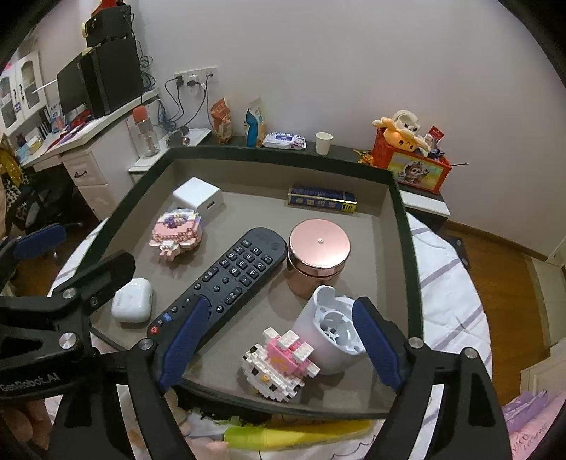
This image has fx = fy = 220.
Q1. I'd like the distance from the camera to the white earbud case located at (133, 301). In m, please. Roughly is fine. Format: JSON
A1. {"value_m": 0.16}

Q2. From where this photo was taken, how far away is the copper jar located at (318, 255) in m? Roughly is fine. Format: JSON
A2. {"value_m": 0.15}

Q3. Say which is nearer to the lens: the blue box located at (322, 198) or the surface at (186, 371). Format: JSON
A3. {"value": "surface at (186, 371)"}

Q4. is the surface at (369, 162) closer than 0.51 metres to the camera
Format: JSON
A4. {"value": false}

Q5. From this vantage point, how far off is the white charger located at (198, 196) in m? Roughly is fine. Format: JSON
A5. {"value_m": 0.23}

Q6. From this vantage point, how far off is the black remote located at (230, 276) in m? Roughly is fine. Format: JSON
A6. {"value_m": 0.18}

